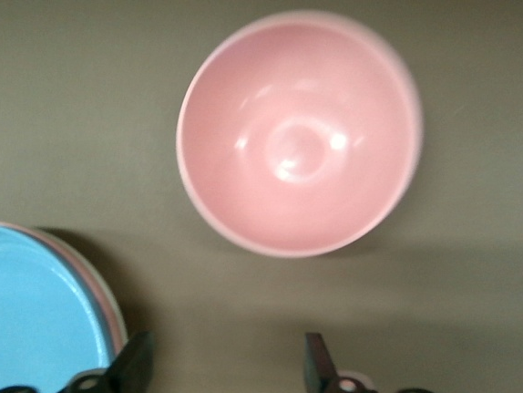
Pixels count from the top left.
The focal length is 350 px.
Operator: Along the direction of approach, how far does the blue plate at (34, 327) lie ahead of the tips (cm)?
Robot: Something like 10.2 cm.
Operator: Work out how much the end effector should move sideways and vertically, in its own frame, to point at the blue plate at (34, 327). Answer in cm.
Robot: The gripper should go 15.7 cm to the left and 3.5 cm down.
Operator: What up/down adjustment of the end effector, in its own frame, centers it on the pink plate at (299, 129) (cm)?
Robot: Move 11.2 cm up.
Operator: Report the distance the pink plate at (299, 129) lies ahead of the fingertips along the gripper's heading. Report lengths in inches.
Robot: The pink plate at (299, 129) is 3.5 in ahead.
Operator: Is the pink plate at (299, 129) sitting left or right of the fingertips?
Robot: Going by the photo, right.
